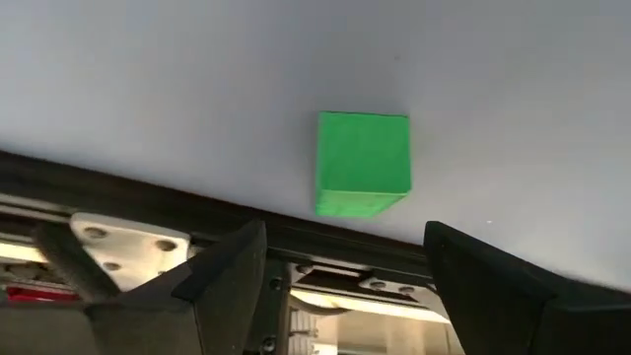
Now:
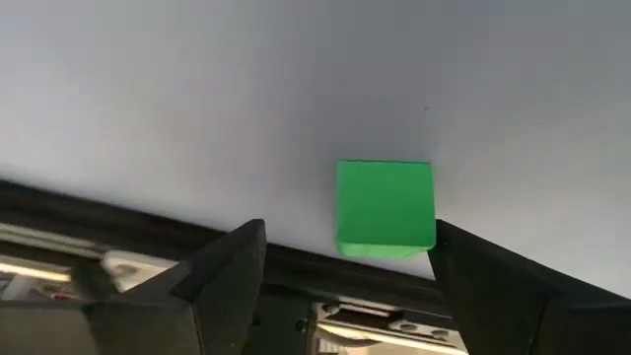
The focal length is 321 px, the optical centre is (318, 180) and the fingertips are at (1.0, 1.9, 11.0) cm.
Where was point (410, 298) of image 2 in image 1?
[382, 257]
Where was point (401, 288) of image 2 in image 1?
[375, 248]
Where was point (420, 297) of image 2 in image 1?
[392, 257]
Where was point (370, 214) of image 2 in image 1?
[348, 163]
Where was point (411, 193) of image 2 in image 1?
[388, 145]
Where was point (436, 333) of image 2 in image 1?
[403, 290]
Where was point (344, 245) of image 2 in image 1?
[323, 194]
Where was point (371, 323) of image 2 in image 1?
[341, 284]
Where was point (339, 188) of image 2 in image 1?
[319, 140]
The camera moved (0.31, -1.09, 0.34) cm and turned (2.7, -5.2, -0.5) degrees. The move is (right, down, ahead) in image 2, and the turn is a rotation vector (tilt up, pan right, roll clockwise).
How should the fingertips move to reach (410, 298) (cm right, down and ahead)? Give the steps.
Same point in image 1: (382, 257)
Lens distortion: small
Without the rotation = (382, 257) rotated by (-2.7, 5.2, 0.5) degrees = (413, 276)
Shift in y = 276 − 298 = -22 px
Pixels from centre = 276 − 180 = 96 px
Depth = (focal length × move down − pixels from centre × move ahead) ÷ shift = (321 × (-1.09) − 96 × 0.34) ÷ (-22) = (-349.89 − 32.64) ÷ (-22) = -382.53 ÷ (-22) = 17.4 cm
Right of the camera = (x − centre x) × depth ÷ focal length = (410 − 318) × 17.4 ÷ 321 = 5.0 cm
Down from the camera = (y − centre y) × depth ÷ focal length = (298 − 180) × 17.4 ÷ 321 = 6.4 cm
Offset = (right, down, depth) − fingertips = (5.0, 6.4, 17.4) − (1.0, 1.9, 11.0) = (4.0, 4.5, 6.4) cm
If I closed now, would that point be between the fingertips? no
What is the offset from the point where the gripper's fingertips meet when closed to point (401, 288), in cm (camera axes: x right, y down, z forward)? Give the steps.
Same point in image 1: (375, 248)
Lens distortion: small
Without the rotation = (375, 248) rotated by (-2.7, 5.2, 0.5) degrees = (406, 266)
Shift in y = 266 − 288 = -22 px
Pixels from centre = 266 − 180 = 86 px
Depth = (focal length × move down − pixels from centre × move ahead) ÷ shift = (321 × (-1.09) − 86 × 0.34) ÷ (-22) = (-349.89 − 29.24) ÷ (-22) = -379.13 ÷ (-22) = 17.2 cm
Right of the camera = (x − centre x) × depth ÷ focal length = (401 − 318) × 17.2 ÷ 321 = 4.4 cm
Down from the camera = (y − centre y) × depth ÷ focal length = (288 − 180) × 17.2 ÷ 321 = 5.8 cm
Offset = (right, down, depth) − fingertips = (4.4, 5.8, 17.2) − (1.0, 1.9, 11.0) = (3.4, 3.9, 6.2) cm
If I closed now, would that point be between the fingertips? no
